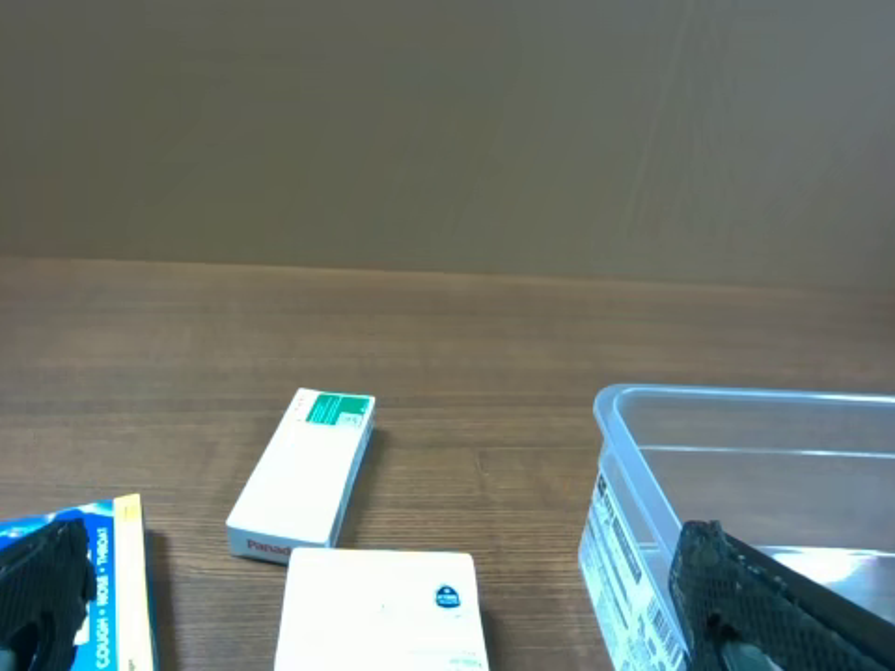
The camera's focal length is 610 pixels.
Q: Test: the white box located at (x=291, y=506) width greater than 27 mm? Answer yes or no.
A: Yes.
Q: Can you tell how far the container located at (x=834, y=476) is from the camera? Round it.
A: ~30 cm.
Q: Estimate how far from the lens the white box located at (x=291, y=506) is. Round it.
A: ~30 cm.
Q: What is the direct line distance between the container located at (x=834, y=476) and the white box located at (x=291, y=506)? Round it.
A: ~27 cm.
